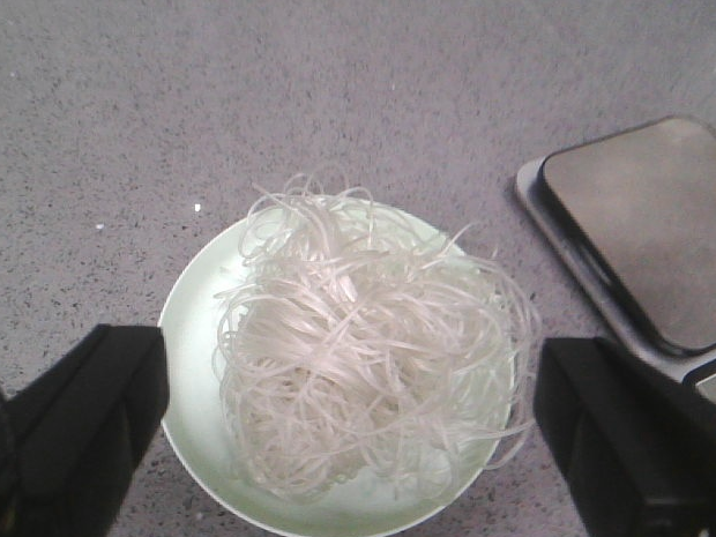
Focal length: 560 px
For this photo, is the surface at (452, 86) or the surface at (680, 230) closer to the camera? the surface at (680, 230)
600 millimetres: is the surface at (223, 138) farther than that from the camera? Reply YES or NO. NO
I'd like the distance from the camera to the surface at (571, 357). Give it in millimeters. 96 millimetres
From the camera's viewpoint, is the surface at (685, 273) closer in than the surface at (581, 379)? Reply YES or NO. NO
Report the depth value at the surface at (604, 147). Give it in millimeters. 358 millimetres
how far apart the surface at (685, 273) and the surface at (452, 86)
Give it in millimeters. 211 millimetres
Find the real distance, not the image one, between the surface at (581, 379) and the surface at (223, 138). Give it in millimeters. 333 millimetres
Measure the surface at (571, 357) to the surface at (680, 230), straight line. Give it in millimeters. 282 millimetres
